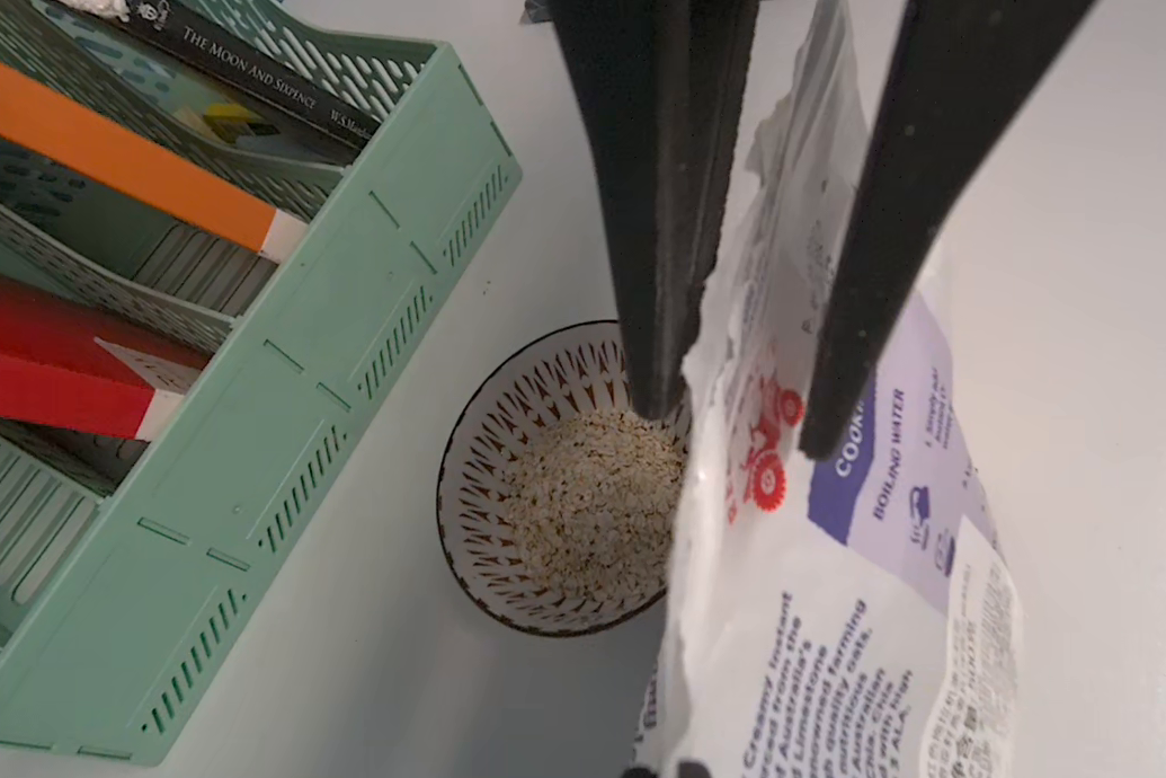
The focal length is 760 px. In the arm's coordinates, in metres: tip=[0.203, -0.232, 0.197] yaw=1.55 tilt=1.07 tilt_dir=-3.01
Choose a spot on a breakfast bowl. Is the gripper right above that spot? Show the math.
Breakfast bowl: at (478, 487)
Spot straight below the gripper: (665, 775)
Offset right in the image: about -0.115 m
Offset up in the image: about 0.109 m
Image right, in the arm's axes = (cos(yaw), sin(yaw)) = (cos(1.55), sin(1.55)) = (0.021, 1.000)
Image up, in the arm's axes = (-sin(yaw), cos(yaw)) = (-1.000, 0.021)
Move = offset right * image right + offset up * image up = -0.115 * (0.021, 1.000) + 0.109 * (-1.000, 0.021) = (-0.111, -0.113) m
New position = tip + move = (0.203, -0.232) + (-0.111, -0.113) = (0.092, -0.345) m
Distance to move = sqrt((-0.111)^2 + (-0.113)^2) = 0.158 m
Lined up (within 0.02 m)? 0.158 >= 0.02, so no
